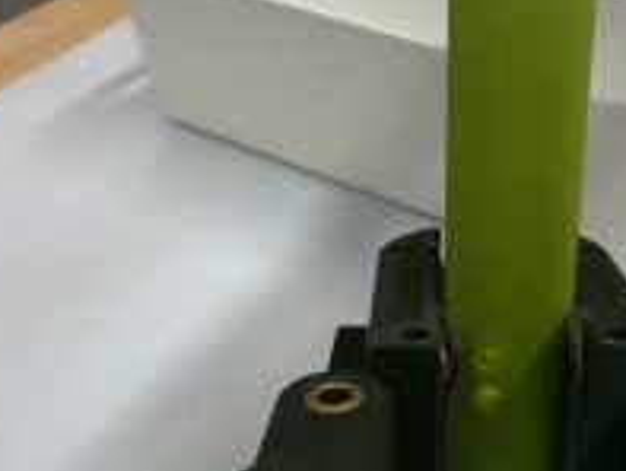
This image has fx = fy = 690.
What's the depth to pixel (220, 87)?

35.9 centimetres or so.

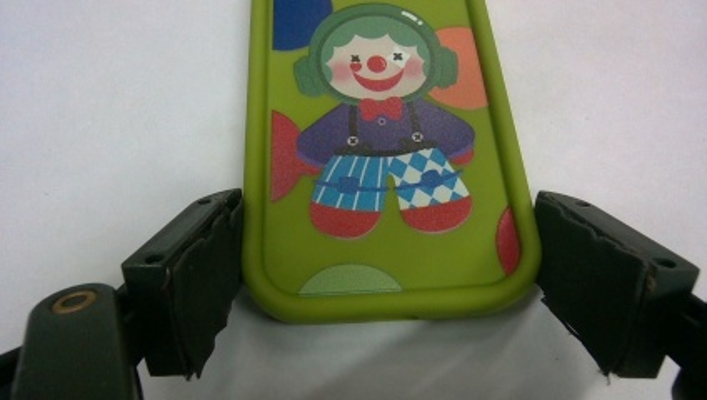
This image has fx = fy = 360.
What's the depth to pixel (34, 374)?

4.6 centimetres or so.

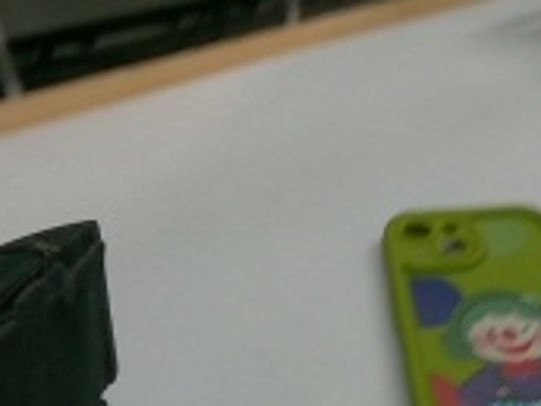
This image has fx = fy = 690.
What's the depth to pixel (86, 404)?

8.6 centimetres or so.

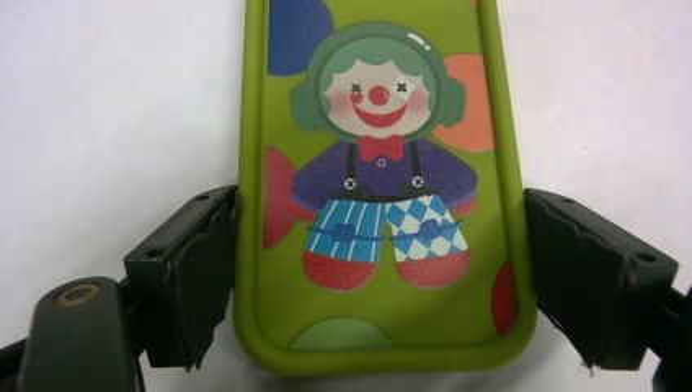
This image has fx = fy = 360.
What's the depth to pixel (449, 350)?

7.8 centimetres or so.

